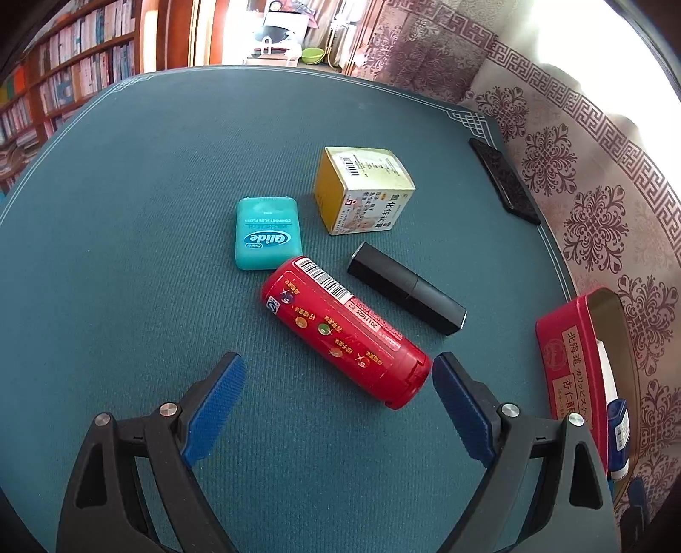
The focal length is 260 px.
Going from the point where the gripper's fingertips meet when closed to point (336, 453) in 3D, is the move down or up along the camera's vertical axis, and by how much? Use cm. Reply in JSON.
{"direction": "down", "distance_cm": 5.3}

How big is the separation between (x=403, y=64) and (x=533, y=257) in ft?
1.30

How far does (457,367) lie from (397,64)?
19.80 inches

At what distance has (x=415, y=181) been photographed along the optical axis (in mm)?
236

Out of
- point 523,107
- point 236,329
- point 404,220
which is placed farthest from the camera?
point 523,107

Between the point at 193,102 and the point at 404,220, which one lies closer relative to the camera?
the point at 404,220

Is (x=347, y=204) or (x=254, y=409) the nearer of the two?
(x=254, y=409)

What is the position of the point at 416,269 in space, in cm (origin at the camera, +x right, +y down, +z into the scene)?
(5.8, -1.1, 18.3)

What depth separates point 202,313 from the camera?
0.13 meters

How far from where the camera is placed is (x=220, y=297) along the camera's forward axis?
139mm

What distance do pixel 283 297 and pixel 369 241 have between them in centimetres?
8.7

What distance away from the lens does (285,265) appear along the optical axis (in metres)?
0.13

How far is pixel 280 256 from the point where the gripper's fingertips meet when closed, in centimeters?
6.1

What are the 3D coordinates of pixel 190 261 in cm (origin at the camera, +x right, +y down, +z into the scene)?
(-9.0, -1.4, 14.3)

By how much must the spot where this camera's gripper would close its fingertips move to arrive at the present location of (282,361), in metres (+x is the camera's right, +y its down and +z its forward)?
(-0.028, 0.006, 0.001)

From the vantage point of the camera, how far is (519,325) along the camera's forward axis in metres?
0.19

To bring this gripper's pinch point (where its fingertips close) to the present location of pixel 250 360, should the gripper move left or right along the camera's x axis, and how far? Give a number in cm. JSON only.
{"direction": "left", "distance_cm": 4.5}

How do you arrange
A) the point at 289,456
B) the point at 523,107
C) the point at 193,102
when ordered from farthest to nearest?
the point at 523,107, the point at 193,102, the point at 289,456

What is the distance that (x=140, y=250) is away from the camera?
0.449 ft

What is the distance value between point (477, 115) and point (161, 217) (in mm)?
545

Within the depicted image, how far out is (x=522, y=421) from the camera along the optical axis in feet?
0.19

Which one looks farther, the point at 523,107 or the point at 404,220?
the point at 523,107

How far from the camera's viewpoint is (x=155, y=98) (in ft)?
0.73

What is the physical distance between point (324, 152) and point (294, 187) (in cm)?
4.5

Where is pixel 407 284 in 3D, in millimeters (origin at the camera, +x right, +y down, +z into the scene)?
(42, 0, 152)

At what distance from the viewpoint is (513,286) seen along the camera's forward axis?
8.11 inches
